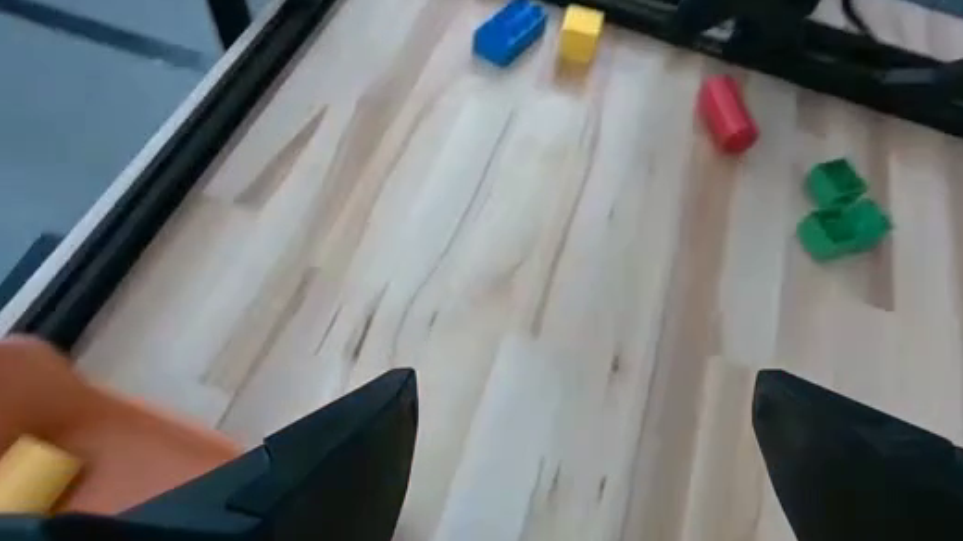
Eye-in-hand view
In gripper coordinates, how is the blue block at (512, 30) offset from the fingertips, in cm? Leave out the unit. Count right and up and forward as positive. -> -3, 9, 44
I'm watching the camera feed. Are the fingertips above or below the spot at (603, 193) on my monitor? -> below
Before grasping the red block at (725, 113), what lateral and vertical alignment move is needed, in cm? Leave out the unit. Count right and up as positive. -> 14, 3
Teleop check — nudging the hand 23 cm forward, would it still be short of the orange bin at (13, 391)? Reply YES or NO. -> NO
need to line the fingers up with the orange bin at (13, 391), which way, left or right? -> left
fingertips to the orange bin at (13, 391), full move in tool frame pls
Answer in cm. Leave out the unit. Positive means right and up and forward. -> -24, -8, 14
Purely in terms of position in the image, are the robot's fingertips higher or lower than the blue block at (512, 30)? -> lower
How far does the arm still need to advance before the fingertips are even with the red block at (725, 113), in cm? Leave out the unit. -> 40
